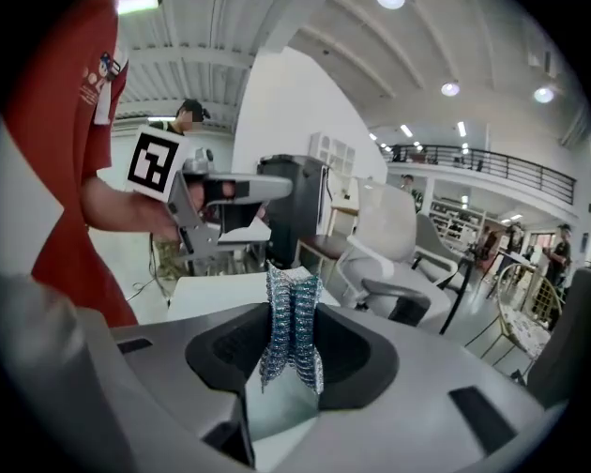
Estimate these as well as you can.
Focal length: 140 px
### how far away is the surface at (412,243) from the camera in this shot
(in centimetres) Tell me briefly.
The distance from the camera to the surface at (412,243) is 83.4 centimetres.

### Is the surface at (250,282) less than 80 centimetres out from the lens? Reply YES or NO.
YES

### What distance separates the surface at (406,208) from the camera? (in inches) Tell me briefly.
Looking through the camera, the surface at (406,208) is about 31.7 inches away.

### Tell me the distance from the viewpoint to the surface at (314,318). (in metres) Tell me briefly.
The depth of the surface at (314,318) is 0.089 metres.

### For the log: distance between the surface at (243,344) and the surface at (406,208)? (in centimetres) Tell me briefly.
A string stretched from the surface at (243,344) to the surface at (406,208) would measure 110.1 centimetres.

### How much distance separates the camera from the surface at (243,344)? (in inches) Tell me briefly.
Measured from the camera, the surface at (243,344) is 2.6 inches away.

